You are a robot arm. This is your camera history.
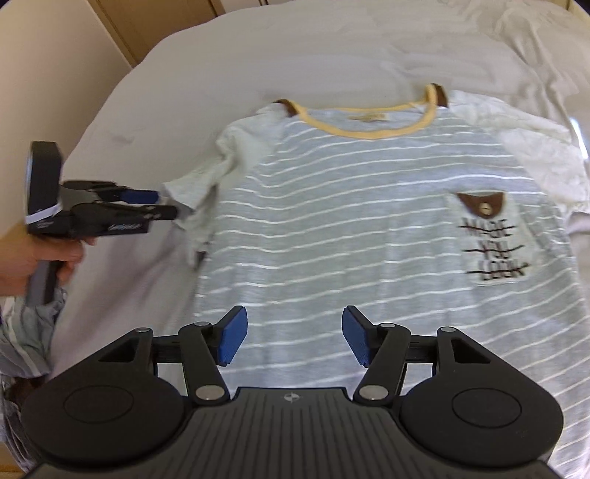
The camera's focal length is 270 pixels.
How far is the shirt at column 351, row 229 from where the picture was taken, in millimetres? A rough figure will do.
Around 273 mm.

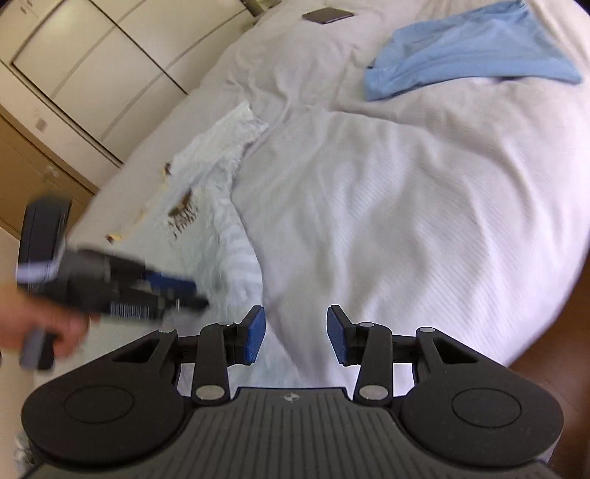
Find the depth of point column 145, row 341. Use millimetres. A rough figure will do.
Depth: 80 mm.

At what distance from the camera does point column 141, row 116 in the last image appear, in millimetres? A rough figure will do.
Roughly 1716 mm from the viewpoint.

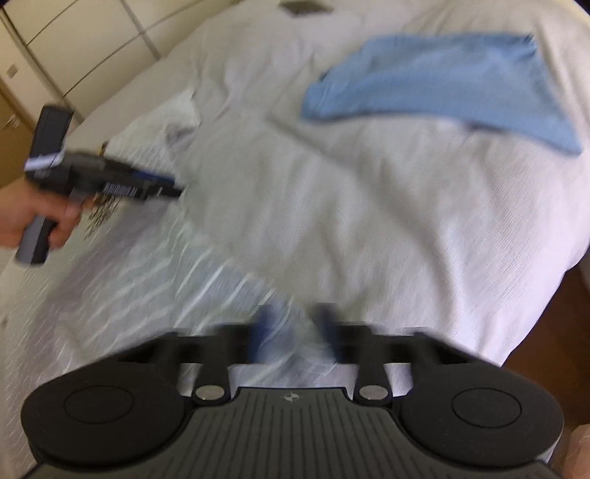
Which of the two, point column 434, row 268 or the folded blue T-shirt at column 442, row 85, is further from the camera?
I think the folded blue T-shirt at column 442, row 85.

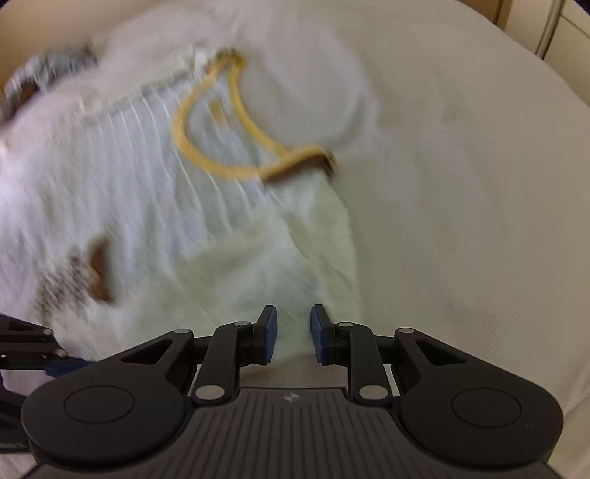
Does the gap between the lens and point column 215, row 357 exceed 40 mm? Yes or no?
yes

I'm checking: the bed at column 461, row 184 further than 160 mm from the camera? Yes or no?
yes

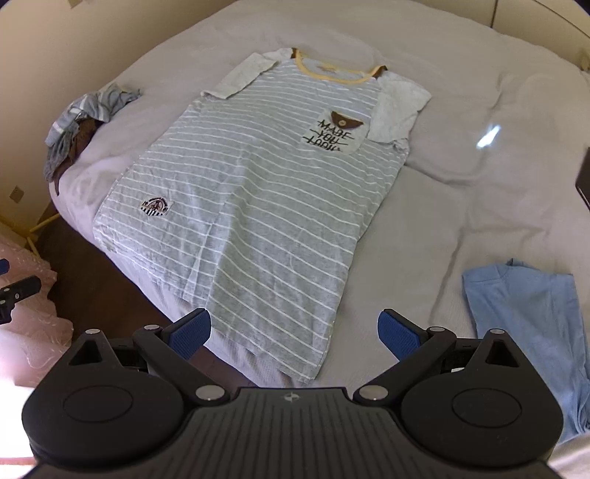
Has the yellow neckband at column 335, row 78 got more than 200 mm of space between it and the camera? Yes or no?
yes

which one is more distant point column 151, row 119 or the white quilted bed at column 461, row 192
Point column 151, row 119 lies farther out.

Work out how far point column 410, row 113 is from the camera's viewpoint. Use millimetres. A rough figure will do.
453 mm.

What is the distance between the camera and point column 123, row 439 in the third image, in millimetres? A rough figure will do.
Looks like 37 mm.

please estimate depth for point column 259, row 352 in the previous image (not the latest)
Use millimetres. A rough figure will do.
About 88 mm.

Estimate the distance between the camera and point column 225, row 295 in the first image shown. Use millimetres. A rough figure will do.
Around 266 mm.

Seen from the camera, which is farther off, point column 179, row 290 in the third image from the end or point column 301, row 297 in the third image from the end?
Point column 179, row 290 in the third image from the end sits farther back.

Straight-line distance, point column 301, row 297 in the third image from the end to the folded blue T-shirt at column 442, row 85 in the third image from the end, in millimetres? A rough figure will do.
It's about 257 mm.

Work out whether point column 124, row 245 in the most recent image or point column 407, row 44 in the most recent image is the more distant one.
Point column 407, row 44 in the most recent image, it's more distant.

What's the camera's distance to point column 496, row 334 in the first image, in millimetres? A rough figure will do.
Roughly 188 mm from the viewpoint.

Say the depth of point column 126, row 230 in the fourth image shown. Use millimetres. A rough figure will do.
The depth is 208 mm.

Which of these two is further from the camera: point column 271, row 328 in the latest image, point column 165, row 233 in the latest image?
My answer is point column 165, row 233 in the latest image.

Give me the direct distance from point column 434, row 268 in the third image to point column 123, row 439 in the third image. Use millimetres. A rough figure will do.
Close to 177 mm.

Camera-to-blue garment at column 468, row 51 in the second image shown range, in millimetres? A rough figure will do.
225 mm, roughly.

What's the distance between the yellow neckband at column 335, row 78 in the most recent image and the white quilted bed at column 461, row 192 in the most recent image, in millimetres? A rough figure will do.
About 370 mm, straight-line.

